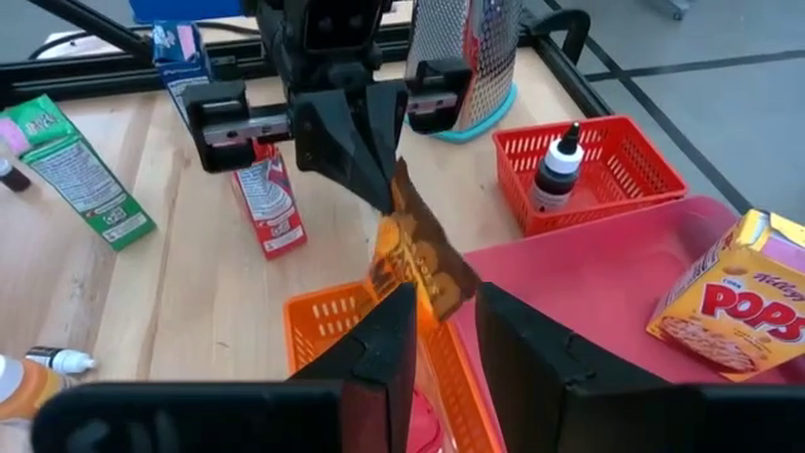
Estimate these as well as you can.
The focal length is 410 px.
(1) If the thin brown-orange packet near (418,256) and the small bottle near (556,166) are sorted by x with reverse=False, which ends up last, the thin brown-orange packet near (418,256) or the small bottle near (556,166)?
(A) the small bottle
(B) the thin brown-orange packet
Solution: (A) the small bottle
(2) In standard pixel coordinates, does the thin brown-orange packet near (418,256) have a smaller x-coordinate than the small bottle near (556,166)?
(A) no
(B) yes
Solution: (B) yes
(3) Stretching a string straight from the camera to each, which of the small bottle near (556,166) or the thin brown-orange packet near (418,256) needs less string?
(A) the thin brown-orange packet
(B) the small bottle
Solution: (A) the thin brown-orange packet
